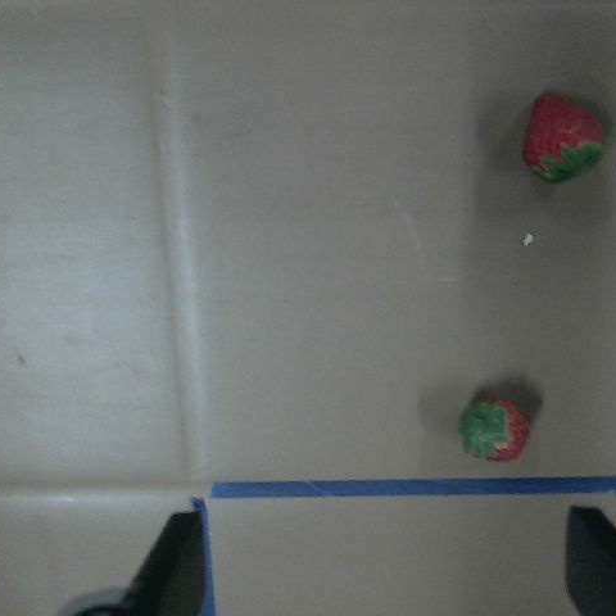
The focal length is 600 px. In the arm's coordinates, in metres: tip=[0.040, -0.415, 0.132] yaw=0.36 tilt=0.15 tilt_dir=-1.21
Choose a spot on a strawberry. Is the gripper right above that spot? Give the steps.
Strawberry: pixel (564, 137)
Spot straight below the gripper: (363, 355)
Gap right in the picture ≈ 0.080 m
Gap up in the picture ≈ 0.102 m
Picture right, in the arm's axes = (cos(yaw), sin(yaw)) = (cos(0.36), sin(0.36)) = (0.936, 0.352)
Picture up, in the arm's axes = (-sin(yaw), cos(yaw)) = (-0.352, 0.936)
Move = gap right × picture right + gap up × picture up = 0.080 × (0.936, 0.352) + 0.102 × (-0.352, 0.936) = (0.039, 0.124) m
Target = tip + move = (0.040, -0.415) + (0.039, 0.124) = (0.079, -0.291) m
Distance to move = √(0.039² + 0.124²) = 0.130 m
Lined up (within 0.02 m)? 0.130 ≥ 0.02, so no
